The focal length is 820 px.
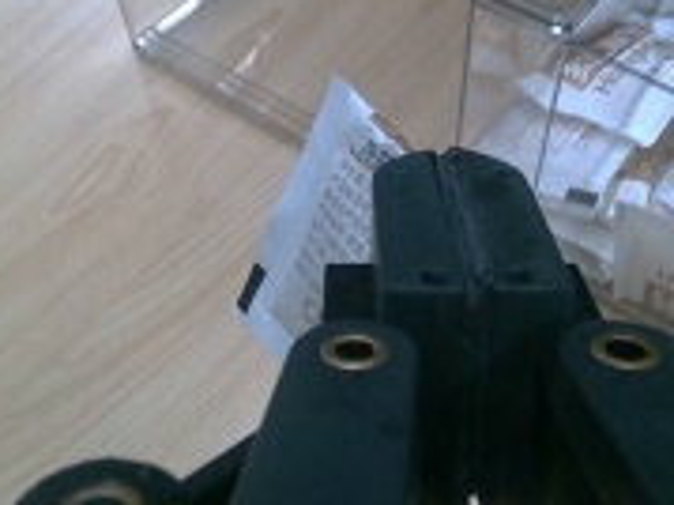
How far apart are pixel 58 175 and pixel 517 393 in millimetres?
262

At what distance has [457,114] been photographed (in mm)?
239

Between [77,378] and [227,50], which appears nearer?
[77,378]

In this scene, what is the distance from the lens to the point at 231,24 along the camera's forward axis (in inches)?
10.97

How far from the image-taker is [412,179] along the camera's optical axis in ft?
0.350

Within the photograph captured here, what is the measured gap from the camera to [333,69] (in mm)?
260

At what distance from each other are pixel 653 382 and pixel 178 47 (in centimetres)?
27.7

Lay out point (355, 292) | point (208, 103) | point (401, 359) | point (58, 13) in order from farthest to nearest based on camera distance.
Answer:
point (58, 13) → point (208, 103) → point (355, 292) → point (401, 359)

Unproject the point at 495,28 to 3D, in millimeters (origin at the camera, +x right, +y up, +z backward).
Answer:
(40, 57, -202)

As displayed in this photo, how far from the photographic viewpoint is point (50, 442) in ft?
0.832

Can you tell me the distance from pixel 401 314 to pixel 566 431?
19 mm

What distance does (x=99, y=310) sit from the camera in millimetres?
277

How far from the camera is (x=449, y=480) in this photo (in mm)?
85

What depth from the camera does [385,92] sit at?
9.93 inches

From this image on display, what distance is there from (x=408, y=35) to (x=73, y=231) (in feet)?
0.472

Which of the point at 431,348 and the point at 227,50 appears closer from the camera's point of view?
the point at 431,348

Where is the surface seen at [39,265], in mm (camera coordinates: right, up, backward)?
(-103, -4, -287)
